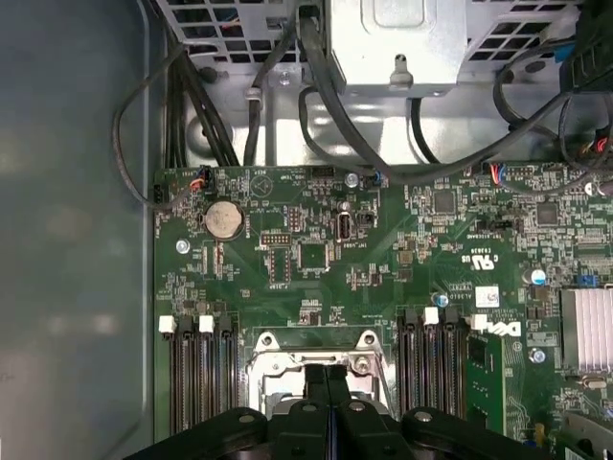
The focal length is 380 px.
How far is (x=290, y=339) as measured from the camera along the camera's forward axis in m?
0.208

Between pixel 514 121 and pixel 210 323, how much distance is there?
19.2 cm

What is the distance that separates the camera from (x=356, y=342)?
0.681 feet

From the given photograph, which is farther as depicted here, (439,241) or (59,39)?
(439,241)

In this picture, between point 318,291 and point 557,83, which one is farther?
point 557,83

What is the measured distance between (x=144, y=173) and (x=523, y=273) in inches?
8.48

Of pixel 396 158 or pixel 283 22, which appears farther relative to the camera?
pixel 396 158

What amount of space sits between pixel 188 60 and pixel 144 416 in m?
0.196

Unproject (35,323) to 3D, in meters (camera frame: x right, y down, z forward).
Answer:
(-0.085, 0.028, 0.119)

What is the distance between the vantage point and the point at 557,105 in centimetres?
19.4

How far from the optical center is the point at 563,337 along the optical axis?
8.14 inches

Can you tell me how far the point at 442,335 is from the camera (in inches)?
8.03

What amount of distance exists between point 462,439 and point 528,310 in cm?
13.9

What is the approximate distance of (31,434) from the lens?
11.9 centimetres

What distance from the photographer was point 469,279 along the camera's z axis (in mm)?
210

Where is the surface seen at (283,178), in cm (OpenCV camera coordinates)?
(-1.1, -3.1, 21.3)

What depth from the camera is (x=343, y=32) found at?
13.3 cm
